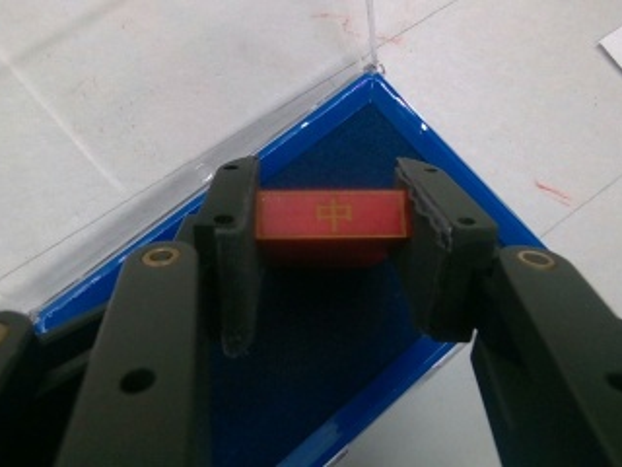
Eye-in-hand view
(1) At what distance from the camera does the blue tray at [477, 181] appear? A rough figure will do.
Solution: 13cm
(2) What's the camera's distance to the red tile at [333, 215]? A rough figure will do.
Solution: 10cm
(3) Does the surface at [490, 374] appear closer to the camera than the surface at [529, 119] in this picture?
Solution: yes
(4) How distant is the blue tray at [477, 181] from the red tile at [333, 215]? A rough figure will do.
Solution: 6cm
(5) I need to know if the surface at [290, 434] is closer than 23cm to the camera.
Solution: yes
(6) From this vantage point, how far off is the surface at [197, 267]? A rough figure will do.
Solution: 7cm
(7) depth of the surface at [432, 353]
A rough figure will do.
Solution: 12cm
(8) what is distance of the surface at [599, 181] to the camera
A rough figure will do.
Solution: 15cm
